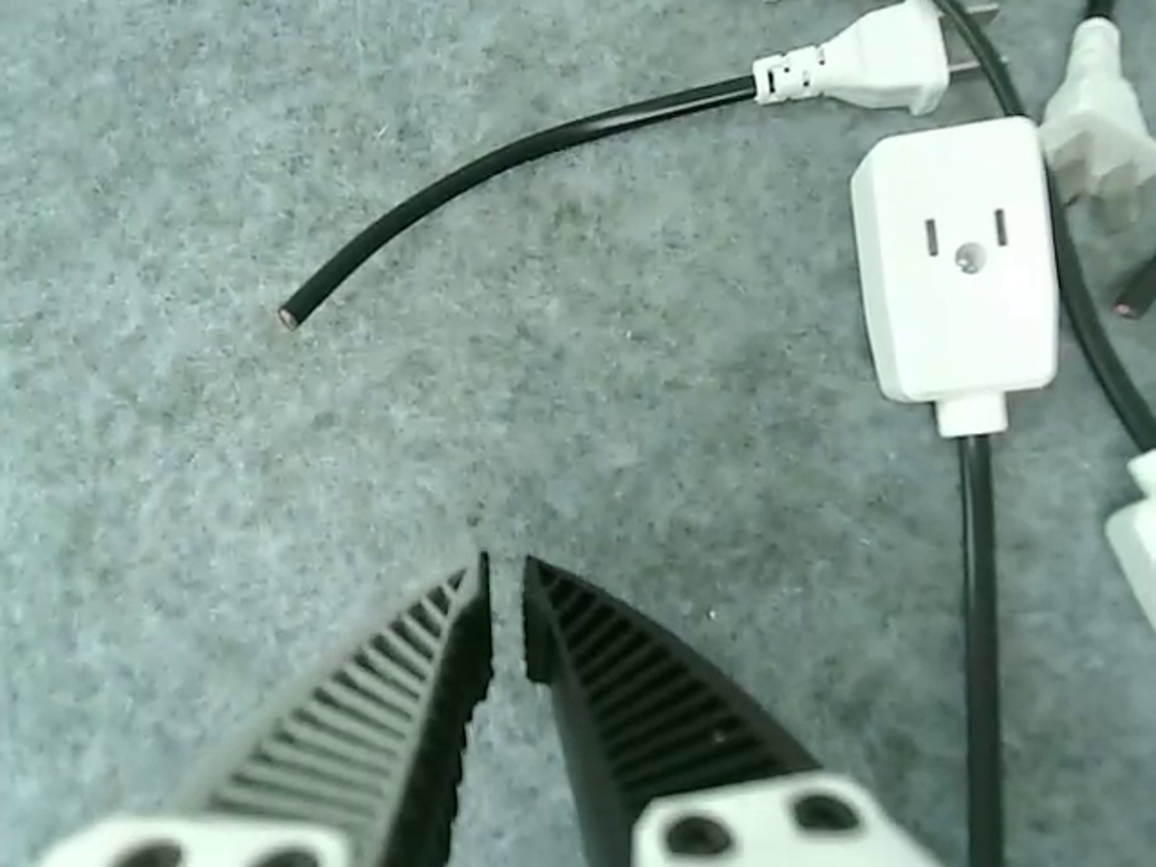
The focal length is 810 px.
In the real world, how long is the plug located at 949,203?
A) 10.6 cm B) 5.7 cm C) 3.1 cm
B)
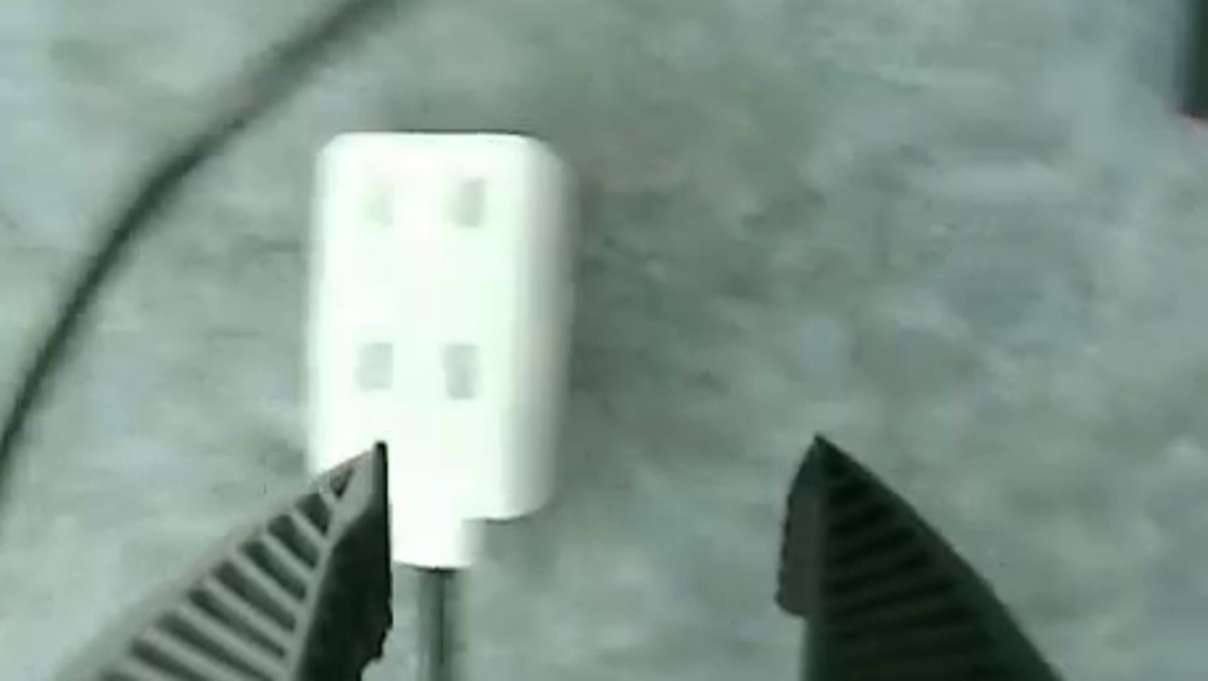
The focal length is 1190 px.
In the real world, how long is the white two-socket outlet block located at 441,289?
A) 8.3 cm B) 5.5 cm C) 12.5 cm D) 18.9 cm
B)
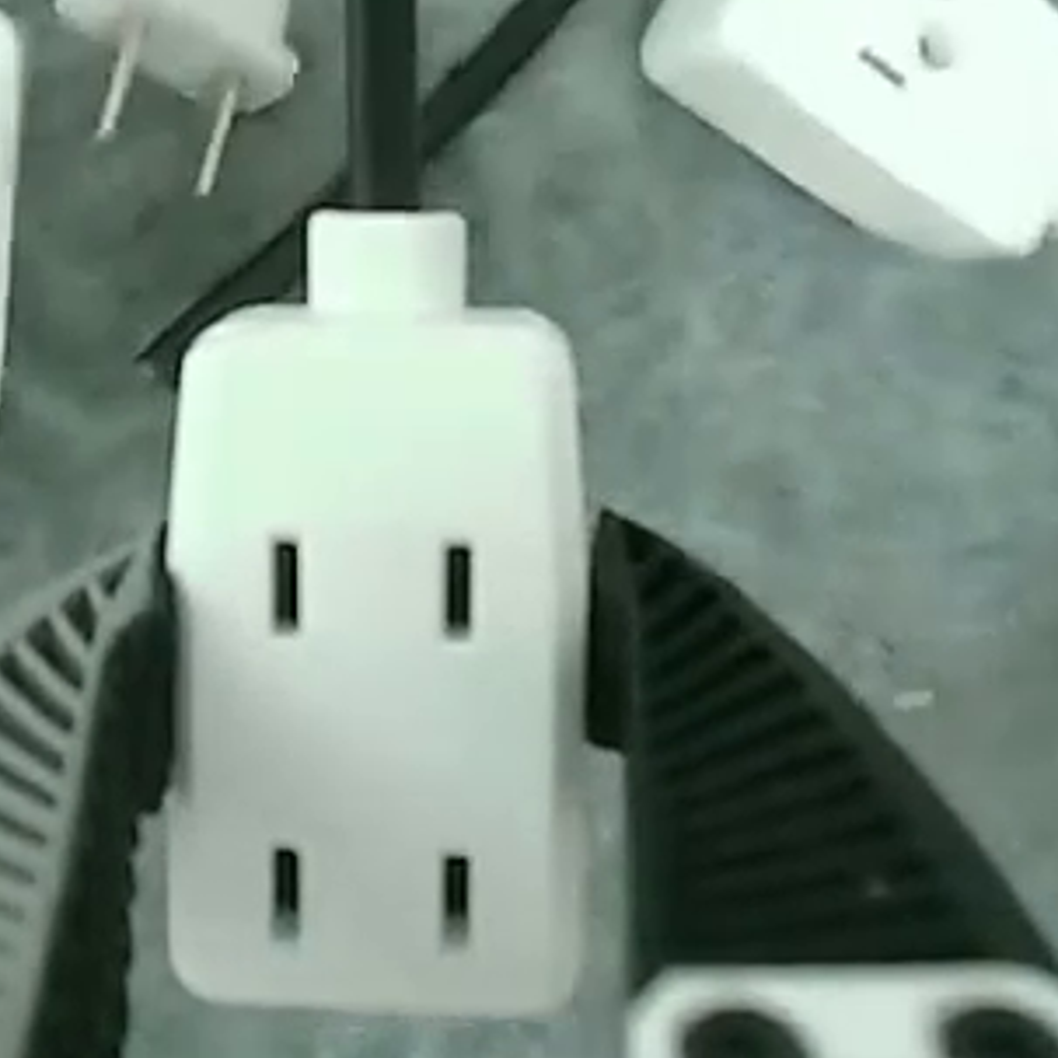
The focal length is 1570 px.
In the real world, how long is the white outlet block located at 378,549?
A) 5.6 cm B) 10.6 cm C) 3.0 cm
A)
